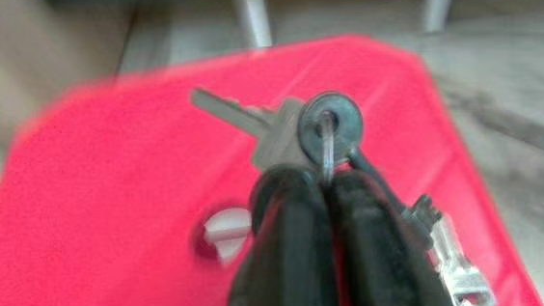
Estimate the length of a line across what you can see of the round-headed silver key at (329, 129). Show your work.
Real size ≈ 1.8 cm
Edges: (298, 129), (362, 129)
Size in pixels = 362 − 298 = 64 px
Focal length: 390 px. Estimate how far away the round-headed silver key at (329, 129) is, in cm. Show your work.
Depth = focal length × real size / size in pixels = 390 × 1.8 / 64 = 11.0 cm
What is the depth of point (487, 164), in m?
0.742
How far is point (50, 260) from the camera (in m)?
0.193
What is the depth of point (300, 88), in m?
0.241
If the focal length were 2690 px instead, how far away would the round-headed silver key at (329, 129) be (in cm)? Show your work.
Depth = focal length × real size / size in pixels = 2690 × 1.8 / 64 = 75.7 cm
